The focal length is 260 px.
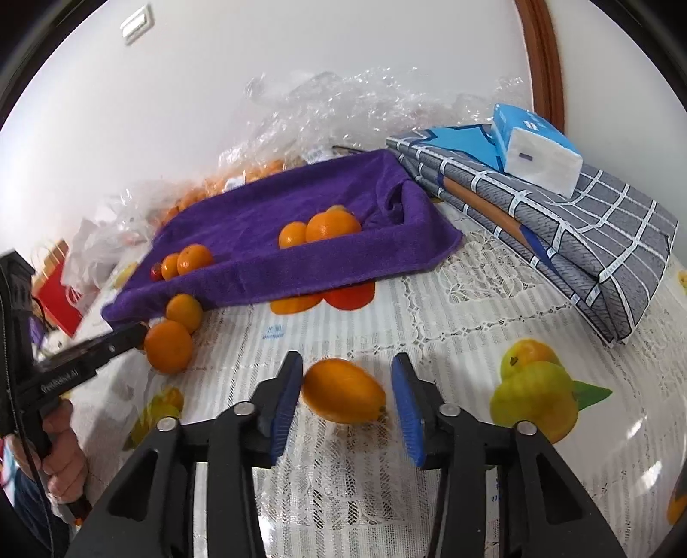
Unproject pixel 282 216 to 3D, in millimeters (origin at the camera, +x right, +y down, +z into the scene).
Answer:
(-79, -91, 302)

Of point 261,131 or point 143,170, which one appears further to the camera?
point 143,170

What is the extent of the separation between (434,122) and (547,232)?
338 millimetres

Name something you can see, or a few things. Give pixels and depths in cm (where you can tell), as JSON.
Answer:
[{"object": "red bag", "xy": [56, 295]}, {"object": "lace tablecloth", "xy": [450, 309]}, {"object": "blue tissue pack", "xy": [537, 146], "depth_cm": 18.2}, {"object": "oval orange fruit", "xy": [343, 390], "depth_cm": 10.5}]

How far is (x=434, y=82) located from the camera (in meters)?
0.367

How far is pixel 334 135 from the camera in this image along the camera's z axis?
38.4 centimetres

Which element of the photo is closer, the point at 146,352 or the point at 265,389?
the point at 265,389

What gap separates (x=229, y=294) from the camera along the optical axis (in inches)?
8.02

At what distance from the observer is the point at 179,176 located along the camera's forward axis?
1.564 ft

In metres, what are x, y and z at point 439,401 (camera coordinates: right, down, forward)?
(0.031, 0.037, 0.080)

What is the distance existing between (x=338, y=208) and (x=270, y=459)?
8.08 inches

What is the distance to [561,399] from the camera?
3.81 inches

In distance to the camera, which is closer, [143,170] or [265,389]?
[265,389]

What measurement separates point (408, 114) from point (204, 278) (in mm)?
410

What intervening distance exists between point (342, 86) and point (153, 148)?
444 millimetres

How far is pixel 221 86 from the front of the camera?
0.359 m

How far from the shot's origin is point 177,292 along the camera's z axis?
8.02 inches

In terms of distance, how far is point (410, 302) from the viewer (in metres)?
0.173
